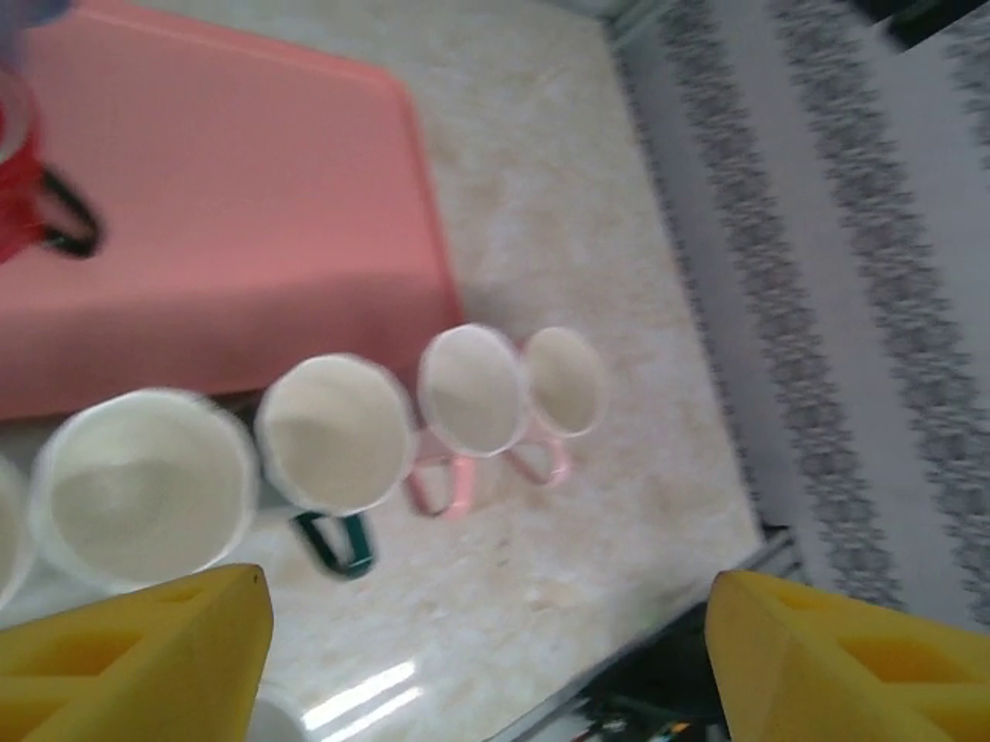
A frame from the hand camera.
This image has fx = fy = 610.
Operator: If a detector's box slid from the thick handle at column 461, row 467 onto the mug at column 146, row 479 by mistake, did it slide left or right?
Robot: left
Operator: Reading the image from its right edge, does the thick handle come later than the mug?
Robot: no
